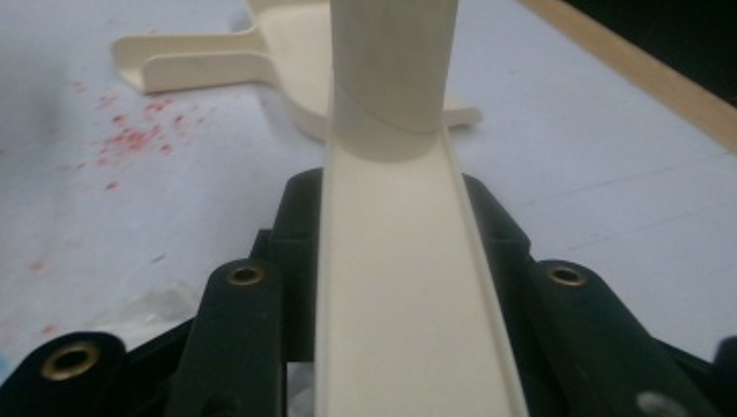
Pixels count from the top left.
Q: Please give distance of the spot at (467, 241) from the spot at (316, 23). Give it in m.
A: 0.278 m
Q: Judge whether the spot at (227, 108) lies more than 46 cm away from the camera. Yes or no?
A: no
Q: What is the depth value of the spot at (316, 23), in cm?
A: 31.6 cm
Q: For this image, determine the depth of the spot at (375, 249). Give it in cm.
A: 8.0 cm
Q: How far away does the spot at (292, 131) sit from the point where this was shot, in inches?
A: 9.1 in
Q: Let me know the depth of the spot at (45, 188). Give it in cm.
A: 18.3 cm
